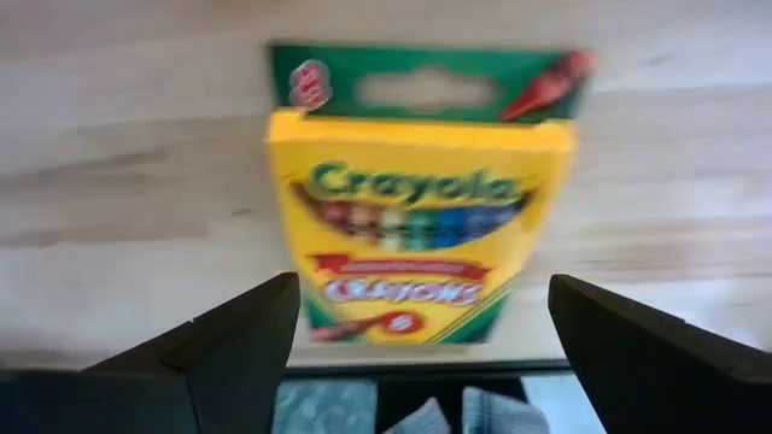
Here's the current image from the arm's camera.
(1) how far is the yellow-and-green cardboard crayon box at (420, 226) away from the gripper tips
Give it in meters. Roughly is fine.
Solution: 0.02
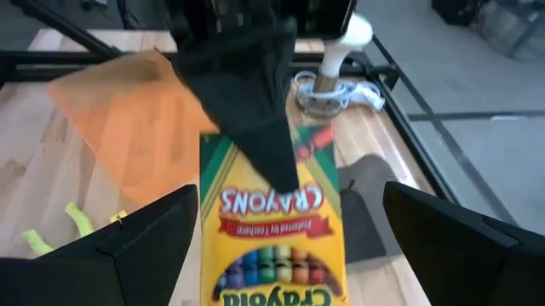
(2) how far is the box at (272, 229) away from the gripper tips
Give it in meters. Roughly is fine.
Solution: 0.03
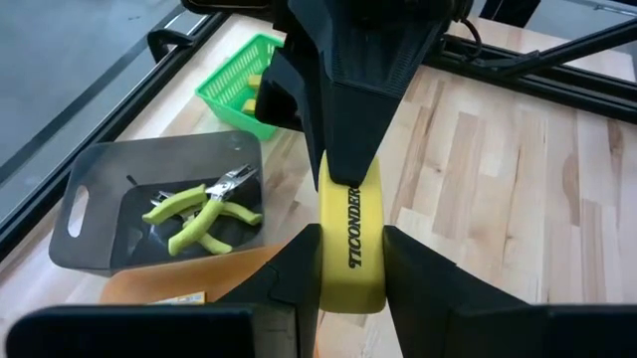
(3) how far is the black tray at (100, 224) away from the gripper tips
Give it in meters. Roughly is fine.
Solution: 0.36
